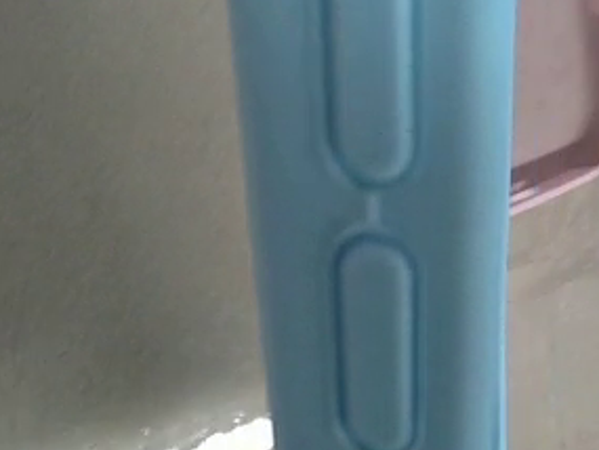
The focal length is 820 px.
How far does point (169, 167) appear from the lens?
0.14m

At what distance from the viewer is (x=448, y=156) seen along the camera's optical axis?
0.130 ft

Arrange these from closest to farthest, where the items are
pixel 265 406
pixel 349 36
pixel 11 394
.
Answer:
pixel 349 36 → pixel 11 394 → pixel 265 406

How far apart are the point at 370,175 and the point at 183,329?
0.11m

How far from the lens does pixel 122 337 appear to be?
14.1 cm

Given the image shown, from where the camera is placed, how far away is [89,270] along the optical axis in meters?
0.14

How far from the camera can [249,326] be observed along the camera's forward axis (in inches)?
6.19

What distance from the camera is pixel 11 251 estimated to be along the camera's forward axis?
0.422 ft

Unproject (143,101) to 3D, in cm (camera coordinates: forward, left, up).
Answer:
(14.0, 2.5, 2.0)

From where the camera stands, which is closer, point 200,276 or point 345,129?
point 345,129

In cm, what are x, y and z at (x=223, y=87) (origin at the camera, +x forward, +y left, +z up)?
(14.9, 1.3, 2.4)

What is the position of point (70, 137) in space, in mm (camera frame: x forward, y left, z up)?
(133, 35, 13)

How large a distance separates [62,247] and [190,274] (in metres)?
0.02

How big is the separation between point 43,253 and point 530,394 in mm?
139

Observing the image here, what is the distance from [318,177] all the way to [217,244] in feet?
0.37

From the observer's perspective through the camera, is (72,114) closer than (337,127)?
No

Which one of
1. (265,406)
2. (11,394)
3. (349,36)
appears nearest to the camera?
(349,36)

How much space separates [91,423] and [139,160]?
45 mm

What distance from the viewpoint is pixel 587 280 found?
0.23m

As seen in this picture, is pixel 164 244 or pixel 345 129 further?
pixel 164 244

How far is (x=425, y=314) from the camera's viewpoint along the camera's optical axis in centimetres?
4.2

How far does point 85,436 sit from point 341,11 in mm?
116

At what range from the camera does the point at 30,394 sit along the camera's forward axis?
0.13 meters
